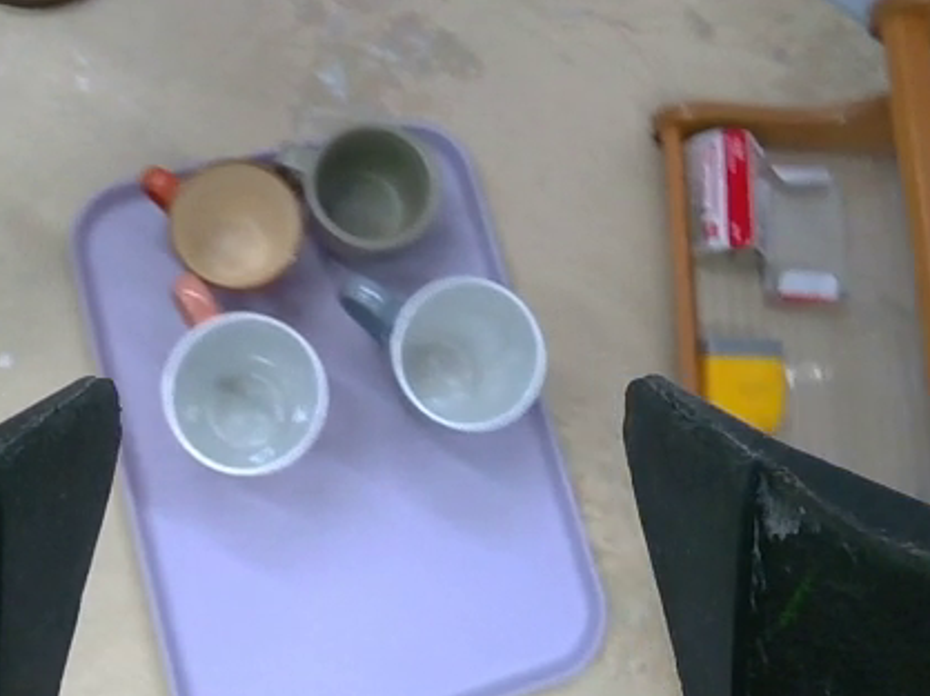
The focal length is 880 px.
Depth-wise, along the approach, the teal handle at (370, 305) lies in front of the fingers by 17.2 cm.
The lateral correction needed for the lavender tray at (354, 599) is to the left.
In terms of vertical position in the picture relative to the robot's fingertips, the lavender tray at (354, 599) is further down.
